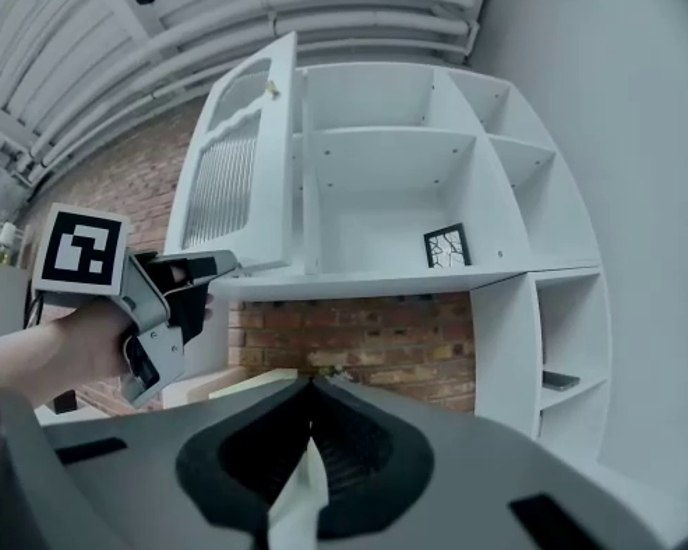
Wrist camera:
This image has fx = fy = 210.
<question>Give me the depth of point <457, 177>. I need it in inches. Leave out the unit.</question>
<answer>20</answer>
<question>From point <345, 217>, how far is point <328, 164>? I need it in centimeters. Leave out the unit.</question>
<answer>17</answer>
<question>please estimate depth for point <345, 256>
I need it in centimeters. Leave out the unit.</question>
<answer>58</answer>
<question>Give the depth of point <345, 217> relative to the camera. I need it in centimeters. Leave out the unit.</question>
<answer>61</answer>
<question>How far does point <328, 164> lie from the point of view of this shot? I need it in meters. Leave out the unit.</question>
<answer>0.48</answer>
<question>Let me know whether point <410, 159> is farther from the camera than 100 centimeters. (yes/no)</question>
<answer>No.</answer>
